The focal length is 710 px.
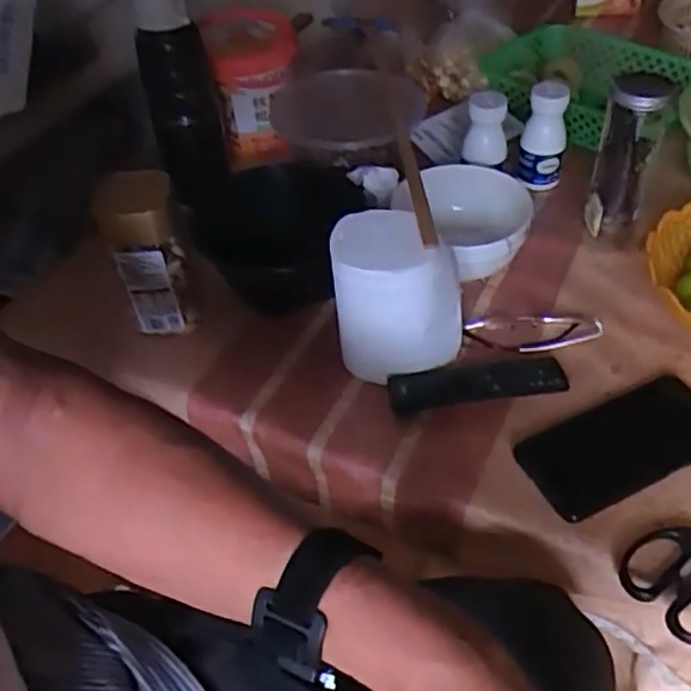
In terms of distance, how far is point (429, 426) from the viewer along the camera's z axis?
0.58 m

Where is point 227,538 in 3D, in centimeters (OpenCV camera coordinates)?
(-5.3, 8.7, 32.0)

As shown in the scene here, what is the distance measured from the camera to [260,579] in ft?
1.03

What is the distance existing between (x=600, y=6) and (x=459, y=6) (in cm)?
31.1

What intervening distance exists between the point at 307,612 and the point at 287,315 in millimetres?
391

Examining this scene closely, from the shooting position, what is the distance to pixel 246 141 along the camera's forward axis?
0.87 meters

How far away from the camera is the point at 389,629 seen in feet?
0.94

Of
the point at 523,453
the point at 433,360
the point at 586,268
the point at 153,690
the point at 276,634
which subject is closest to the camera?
the point at 276,634

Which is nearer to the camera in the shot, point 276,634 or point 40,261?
point 276,634

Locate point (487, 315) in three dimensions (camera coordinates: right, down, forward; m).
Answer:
(0.132, -0.028, 0.658)

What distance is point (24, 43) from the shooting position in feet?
2.53

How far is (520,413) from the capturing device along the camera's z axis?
1.896 ft

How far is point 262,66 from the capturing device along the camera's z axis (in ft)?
2.66

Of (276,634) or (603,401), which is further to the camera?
(603,401)

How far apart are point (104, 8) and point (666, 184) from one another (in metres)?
0.72

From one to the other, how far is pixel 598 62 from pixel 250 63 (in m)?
0.46

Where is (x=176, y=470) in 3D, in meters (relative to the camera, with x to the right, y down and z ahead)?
(-0.080, 0.059, 0.336)

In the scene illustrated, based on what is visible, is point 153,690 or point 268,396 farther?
point 268,396

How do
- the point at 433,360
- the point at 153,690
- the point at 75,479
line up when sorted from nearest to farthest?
the point at 75,479
the point at 153,690
the point at 433,360

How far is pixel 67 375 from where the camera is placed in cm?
36.0

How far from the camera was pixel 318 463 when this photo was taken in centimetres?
58.0

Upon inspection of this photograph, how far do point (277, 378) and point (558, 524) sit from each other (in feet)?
0.85

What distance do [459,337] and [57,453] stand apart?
36.5 centimetres
